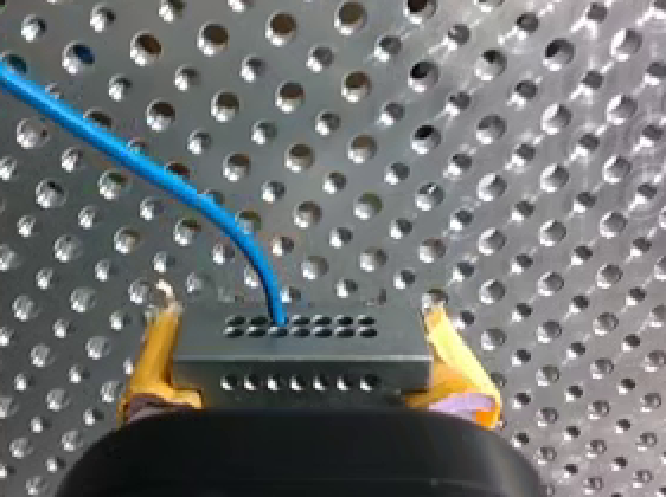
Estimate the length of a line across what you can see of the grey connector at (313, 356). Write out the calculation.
Actual span ≈ 4.0 cm
Opposite edges: (174, 356), (427, 356)
Span in pixels = 427 - 174 = 253 px
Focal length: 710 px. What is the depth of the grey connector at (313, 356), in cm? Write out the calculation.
Depth = focal length × actual span / span in pixels = 710 × 4.0 / 253 = 11.2 cm
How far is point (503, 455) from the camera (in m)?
0.080
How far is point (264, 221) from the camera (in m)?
0.236
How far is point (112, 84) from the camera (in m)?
0.216
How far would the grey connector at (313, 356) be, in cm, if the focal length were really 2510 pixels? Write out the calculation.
Depth = focal length × actual span / span in pixels = 2510 × 4.0 / 253 = 39.7 cm
